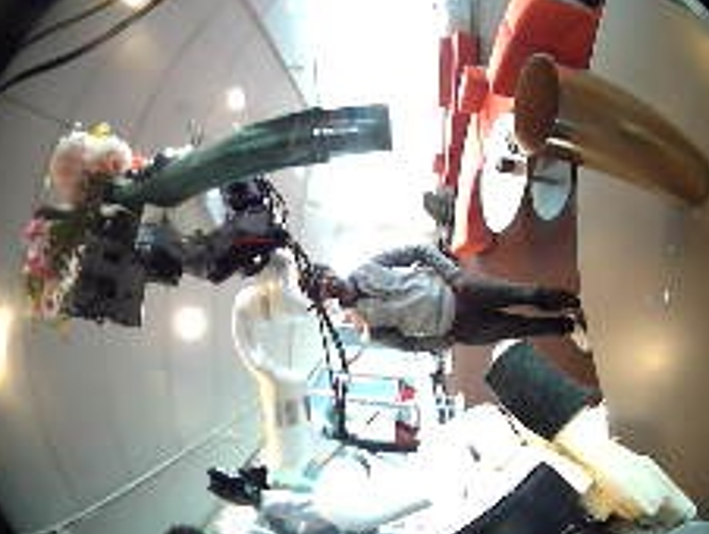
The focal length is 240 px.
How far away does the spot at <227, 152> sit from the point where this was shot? It's 12.9 centimetres away.
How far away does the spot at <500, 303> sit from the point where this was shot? It's 101.2 centimetres away.
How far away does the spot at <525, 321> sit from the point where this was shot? It's 106.9 centimetres away.
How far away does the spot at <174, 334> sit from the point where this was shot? It's 156.8 centimetres away.
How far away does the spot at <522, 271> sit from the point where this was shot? It's 190.2 centimetres away.
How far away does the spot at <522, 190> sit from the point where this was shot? It's 120.6 centimetres away.
